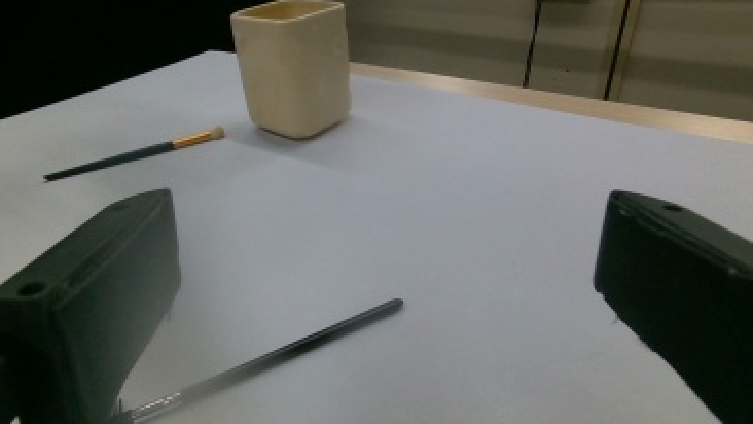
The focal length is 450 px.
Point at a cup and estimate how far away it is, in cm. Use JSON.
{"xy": [289, 31], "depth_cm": 35.6}
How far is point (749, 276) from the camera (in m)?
0.057
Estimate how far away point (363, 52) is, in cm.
176.5
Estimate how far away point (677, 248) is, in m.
0.067
